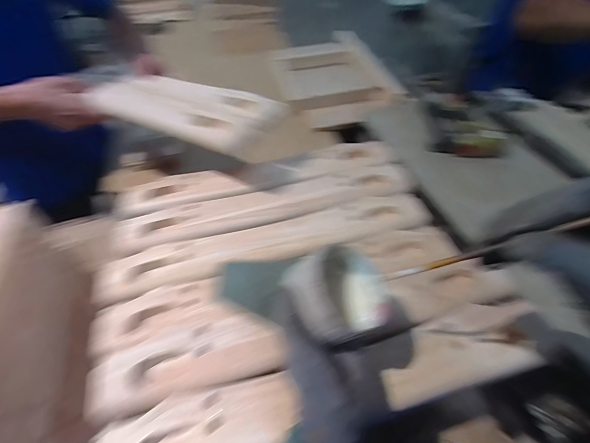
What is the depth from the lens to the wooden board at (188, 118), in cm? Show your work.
Edge pixels: (87, 101), (270, 159)
Physical size across the view ~ 33.2 cm
Size in pixels = sqrt((270 - 87)**2 + (159 - 101)**2) = 192 px
Focal length ~ 300 px
Distance = focal length * physical size / size in pixels = 300 * 33.2 / 192 = 51.9 cm
